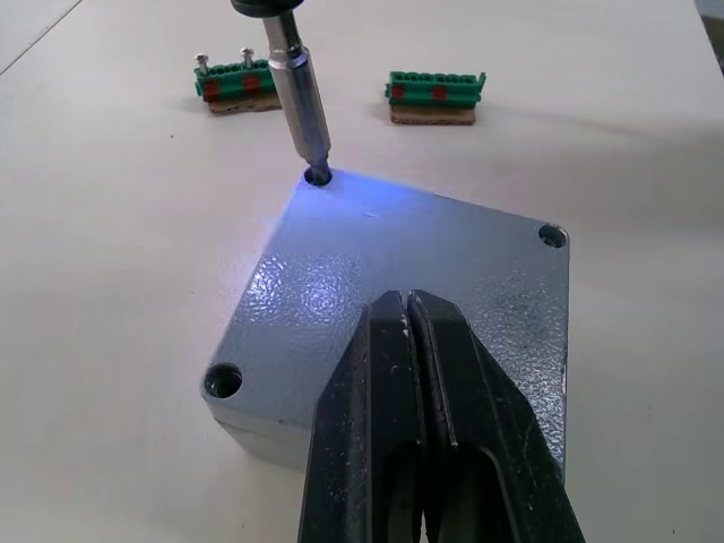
Should a gripper that must stay clear of the screw at x=247, y=51 avoid moving right from the green connector strip, as seen by the camera? Return JSON.
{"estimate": "no"}
Which side of the screw at x=247, y=51, left or right as the camera sees it, would you poke so that it slides closer to the green connector strip? Return JSON.
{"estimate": "left"}
